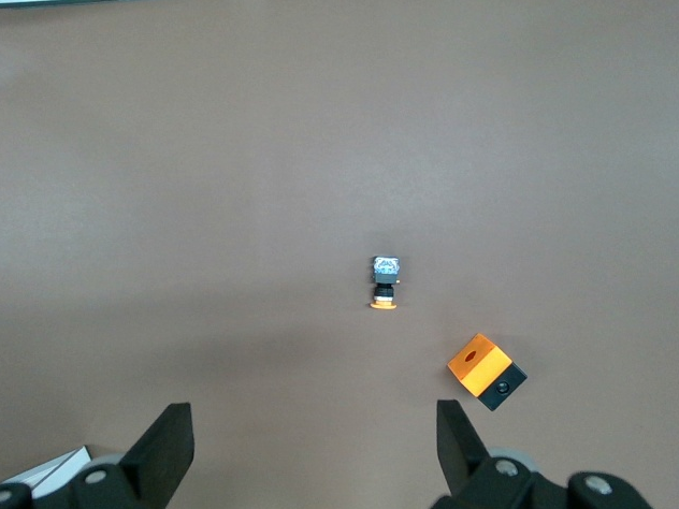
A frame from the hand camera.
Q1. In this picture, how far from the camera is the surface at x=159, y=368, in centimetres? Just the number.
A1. 64.6

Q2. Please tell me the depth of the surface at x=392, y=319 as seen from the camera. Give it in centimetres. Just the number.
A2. 64.1

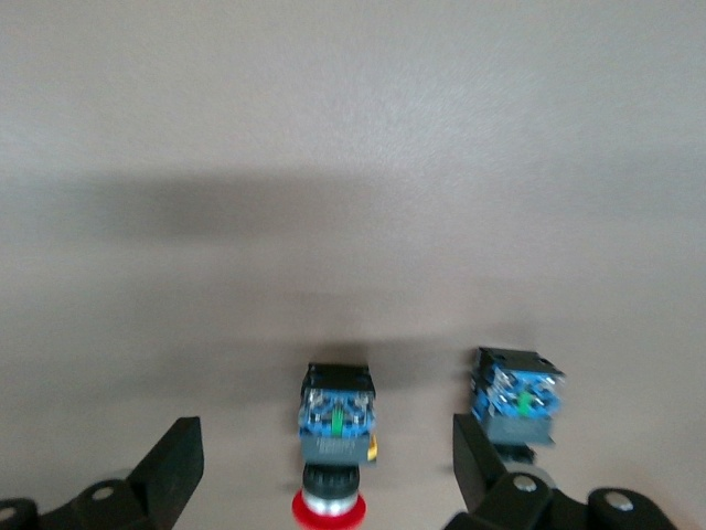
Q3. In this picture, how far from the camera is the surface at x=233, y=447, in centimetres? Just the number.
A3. 22.5

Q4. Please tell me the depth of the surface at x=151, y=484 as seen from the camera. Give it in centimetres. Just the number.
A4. 11.4

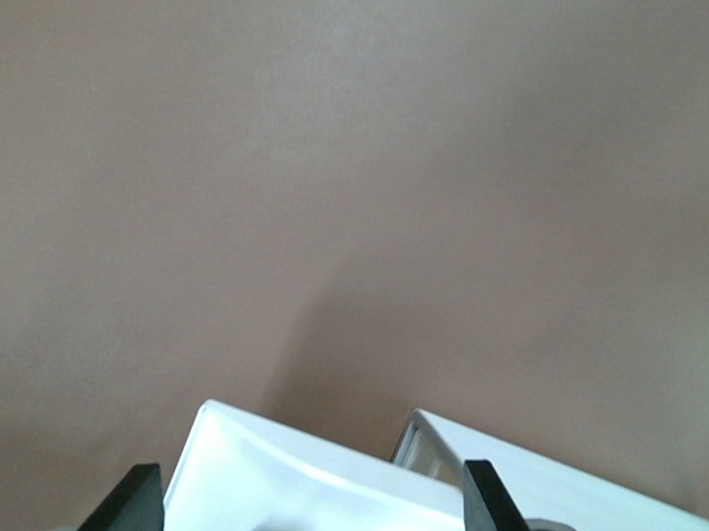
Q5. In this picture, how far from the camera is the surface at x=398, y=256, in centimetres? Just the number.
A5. 47.9

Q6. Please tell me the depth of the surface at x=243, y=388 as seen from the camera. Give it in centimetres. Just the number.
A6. 46.7

